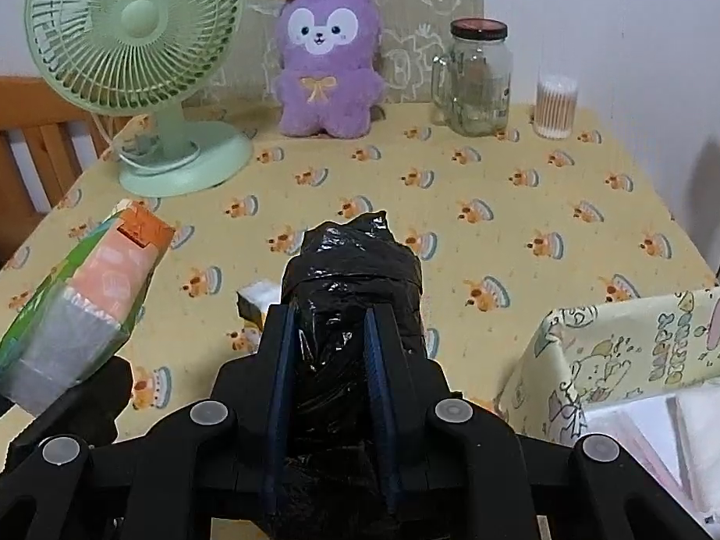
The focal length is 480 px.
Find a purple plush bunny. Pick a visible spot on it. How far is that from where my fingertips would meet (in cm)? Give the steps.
Where the fingertips would meet: at (331, 331), depth ≈ 12.9 cm
Purple plush bunny: at (328, 55), depth ≈ 56.9 cm
Ahead = object depth - fingertip depth = 56.9 - 12.9 = 44.0 cm
Right of the fingertips ≈ 0.0 cm
Down from the fingertips ≈ -21.2 cm
Straight-line distance = √(ahead² + right² + down²) = √(44.0² + 0.0² + (-21.2)²) = 48.8 cm
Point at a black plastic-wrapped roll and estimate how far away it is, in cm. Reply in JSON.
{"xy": [352, 289], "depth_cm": 12.3}
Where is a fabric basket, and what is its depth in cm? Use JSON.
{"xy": [668, 328], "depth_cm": 20.4}
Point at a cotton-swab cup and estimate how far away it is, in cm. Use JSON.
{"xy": [556, 105], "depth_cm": 55.1}
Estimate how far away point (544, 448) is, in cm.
7.2
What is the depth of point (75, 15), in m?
0.369
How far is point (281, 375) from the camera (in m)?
0.091
